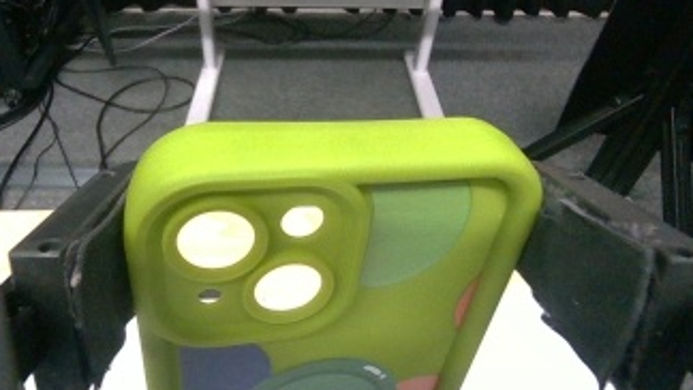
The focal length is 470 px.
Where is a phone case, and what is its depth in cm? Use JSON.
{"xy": [326, 234], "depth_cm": 7.7}
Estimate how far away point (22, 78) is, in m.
1.455
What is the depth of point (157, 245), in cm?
7.4
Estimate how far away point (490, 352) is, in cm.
29.1
